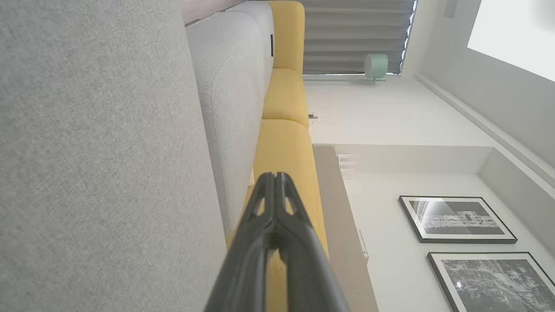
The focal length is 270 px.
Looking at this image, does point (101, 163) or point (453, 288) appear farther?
point (453, 288)

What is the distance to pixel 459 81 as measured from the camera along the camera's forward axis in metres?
2.907

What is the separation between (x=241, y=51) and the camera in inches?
36.16

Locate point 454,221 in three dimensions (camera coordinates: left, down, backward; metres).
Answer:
(-1.177, 0.437, -1.775)

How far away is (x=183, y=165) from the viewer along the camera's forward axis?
311 millimetres

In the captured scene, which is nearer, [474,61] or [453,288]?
[453,288]

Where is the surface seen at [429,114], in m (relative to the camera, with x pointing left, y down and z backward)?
(-1.511, -0.412, -2.667)

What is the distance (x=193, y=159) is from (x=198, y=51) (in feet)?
1.509

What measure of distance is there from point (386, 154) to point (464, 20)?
1.944 m

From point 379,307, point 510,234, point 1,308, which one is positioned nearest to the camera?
point 1,308

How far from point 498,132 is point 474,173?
0.406 metres

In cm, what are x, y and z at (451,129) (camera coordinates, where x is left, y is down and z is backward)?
(-155.6, -23.8, -239.4)

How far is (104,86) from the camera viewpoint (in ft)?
0.574

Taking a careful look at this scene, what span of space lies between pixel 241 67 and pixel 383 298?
1.299m

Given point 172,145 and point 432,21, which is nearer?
point 172,145

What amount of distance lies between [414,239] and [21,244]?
190.6 centimetres

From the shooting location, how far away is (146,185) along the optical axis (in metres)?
0.228

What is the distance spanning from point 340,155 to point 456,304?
1.208 metres

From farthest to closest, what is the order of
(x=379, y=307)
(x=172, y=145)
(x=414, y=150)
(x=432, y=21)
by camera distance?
(x=432, y=21), (x=414, y=150), (x=379, y=307), (x=172, y=145)

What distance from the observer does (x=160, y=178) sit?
0.254m

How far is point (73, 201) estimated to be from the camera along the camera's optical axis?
5.96 inches

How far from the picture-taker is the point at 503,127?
7.509 feet

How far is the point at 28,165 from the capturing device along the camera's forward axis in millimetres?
124
